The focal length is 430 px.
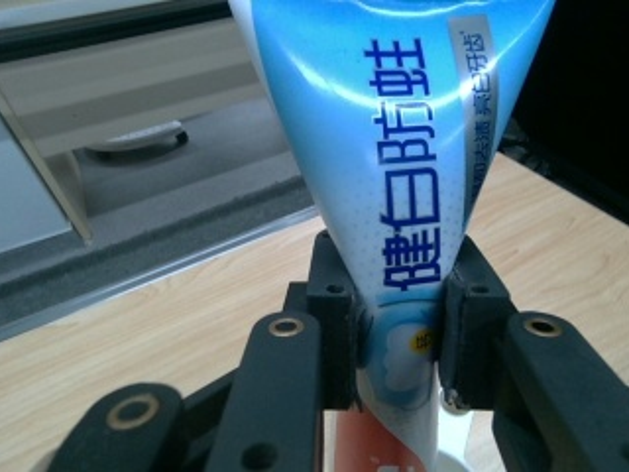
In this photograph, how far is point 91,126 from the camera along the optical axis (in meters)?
1.38

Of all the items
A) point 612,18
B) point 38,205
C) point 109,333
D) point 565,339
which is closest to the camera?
point 565,339

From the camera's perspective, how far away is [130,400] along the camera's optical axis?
0.06 m

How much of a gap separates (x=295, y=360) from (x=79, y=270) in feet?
5.22

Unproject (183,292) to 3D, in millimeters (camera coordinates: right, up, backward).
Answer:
(-140, -61, -471)

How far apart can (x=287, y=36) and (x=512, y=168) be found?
1.880 feet

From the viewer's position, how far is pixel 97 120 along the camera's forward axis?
4.505 feet

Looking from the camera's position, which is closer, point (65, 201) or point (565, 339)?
point (565, 339)

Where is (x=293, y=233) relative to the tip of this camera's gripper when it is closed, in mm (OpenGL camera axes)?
(-42, 11, -412)

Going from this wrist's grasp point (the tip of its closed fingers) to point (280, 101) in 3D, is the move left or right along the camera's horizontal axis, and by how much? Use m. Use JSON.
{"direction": "left", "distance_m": 0.024}

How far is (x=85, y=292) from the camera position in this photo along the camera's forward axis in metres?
1.38

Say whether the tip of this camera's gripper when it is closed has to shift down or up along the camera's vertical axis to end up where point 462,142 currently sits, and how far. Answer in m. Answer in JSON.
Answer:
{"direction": "up", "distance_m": 0.025}

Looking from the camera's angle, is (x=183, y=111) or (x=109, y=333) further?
(x=183, y=111)

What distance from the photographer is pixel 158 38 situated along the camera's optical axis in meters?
1.31

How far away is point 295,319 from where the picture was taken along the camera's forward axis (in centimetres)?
7.4

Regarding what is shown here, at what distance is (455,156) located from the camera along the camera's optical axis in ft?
0.25

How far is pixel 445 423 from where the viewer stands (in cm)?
23.3

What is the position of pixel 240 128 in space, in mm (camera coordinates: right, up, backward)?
(-348, 513, -2076)

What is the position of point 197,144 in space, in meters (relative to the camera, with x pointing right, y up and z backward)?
(-0.534, 0.421, -2.010)

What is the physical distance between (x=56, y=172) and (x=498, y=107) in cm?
167.7

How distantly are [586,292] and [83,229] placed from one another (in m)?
1.57

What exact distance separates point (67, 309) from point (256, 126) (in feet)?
3.79

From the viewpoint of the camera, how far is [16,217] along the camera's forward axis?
1.41 meters

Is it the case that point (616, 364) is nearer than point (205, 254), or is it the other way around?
point (616, 364)

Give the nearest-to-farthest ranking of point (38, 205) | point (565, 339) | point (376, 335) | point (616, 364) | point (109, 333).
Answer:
point (565, 339) < point (376, 335) < point (616, 364) < point (109, 333) < point (38, 205)

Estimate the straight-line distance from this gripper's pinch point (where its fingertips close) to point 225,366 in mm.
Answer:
319

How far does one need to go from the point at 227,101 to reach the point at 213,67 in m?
0.12
